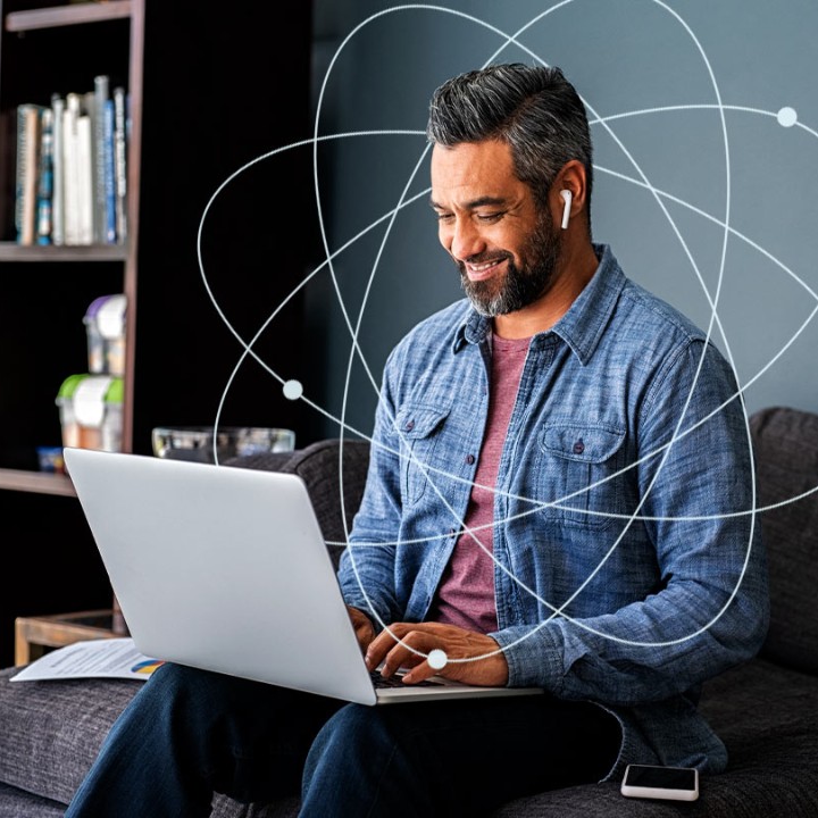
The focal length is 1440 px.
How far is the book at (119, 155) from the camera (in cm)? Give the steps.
Edges: (120, 88), (122, 241)
Actual size parallel to the image plane ≈ 34.9 cm
Size in pixels = √((122 − 120)² + (241 − 88)²) = 153 px
Depth = focal length × actual size ÷ size in pixels = 1440 × 34.9 ÷ 153 = 328.5 cm
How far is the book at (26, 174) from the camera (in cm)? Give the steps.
Edges: (28, 104), (26, 245)
Actual size parallel to the image plane ≈ 33.4 cm
Size in pixels = √((28 − 26)² + (245 − 104)²) = 141 px
Depth = focal length × actual size ÷ size in pixels = 1440 × 33.4 ÷ 141 = 341.1 cm
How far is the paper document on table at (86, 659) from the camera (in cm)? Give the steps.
Edges: (17, 671), (157, 668)
Actual size parallel to the image plane ≈ 22.0 cm
Size in pixels = √((157 − 17)² + (671 − 668)²) = 140 px
Depth = focal length × actual size ÷ size in pixels = 1440 × 22.0 ÷ 140 = 226.3 cm
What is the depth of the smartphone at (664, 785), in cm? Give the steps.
Edges: (621, 780), (700, 786)
Actual size parallel to the image plane ≈ 8.6 cm
Size in pixels = √((700 − 621)² + (786 − 780)²) = 79 px
Depth = focal length × actual size ÷ size in pixels = 1440 × 8.6 ÷ 79 = 156.8 cm
